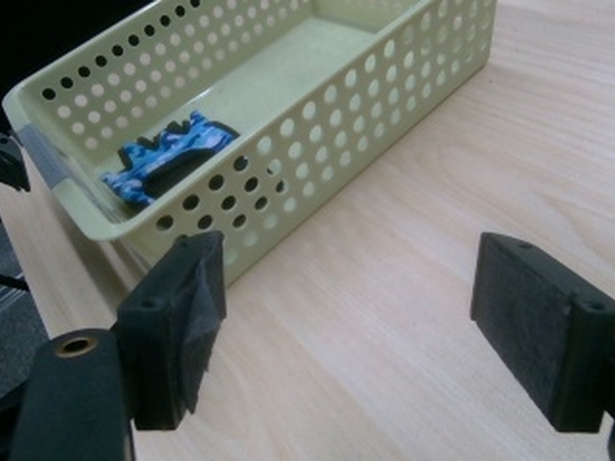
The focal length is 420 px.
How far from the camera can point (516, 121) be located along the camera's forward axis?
10.36 inches

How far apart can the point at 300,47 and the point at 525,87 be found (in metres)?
0.20

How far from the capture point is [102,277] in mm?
276

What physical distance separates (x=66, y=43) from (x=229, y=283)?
1040 mm

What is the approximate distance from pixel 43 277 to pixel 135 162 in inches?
4.07

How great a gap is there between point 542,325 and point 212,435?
0.552 ft

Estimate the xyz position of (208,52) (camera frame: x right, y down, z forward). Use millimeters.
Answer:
(-86, -156, 365)

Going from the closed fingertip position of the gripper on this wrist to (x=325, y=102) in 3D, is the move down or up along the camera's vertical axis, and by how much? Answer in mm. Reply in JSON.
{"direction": "up", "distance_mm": 74}

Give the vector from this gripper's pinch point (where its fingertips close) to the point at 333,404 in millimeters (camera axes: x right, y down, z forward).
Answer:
(2, 71, 78)

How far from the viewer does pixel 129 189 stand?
26.8cm

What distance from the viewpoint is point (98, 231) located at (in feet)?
0.58

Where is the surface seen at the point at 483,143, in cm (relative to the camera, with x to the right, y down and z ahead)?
(11.0, -5.5, 26.0)

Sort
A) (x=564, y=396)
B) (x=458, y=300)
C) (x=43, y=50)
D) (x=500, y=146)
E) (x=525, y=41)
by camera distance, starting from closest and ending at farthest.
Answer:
(x=564, y=396)
(x=458, y=300)
(x=500, y=146)
(x=525, y=41)
(x=43, y=50)

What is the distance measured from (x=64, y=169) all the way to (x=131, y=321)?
0.601ft

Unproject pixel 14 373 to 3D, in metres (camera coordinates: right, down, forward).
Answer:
(-0.776, 0.380, 1.098)

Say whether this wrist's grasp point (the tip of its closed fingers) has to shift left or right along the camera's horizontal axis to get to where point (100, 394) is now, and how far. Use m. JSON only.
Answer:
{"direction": "left", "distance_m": 0.037}

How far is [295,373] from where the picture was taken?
0.20 metres

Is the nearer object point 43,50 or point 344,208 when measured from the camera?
point 344,208

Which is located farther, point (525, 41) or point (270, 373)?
point (525, 41)

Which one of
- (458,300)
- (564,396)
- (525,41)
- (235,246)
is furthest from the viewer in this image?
(525,41)

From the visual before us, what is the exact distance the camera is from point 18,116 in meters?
0.27

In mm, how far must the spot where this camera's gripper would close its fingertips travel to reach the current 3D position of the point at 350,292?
113

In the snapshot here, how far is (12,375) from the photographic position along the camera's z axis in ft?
3.60

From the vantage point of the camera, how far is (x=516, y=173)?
240 mm

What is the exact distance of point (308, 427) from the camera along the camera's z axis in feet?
0.61

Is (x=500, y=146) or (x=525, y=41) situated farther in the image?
(x=525, y=41)

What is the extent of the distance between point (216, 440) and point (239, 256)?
9.3 cm
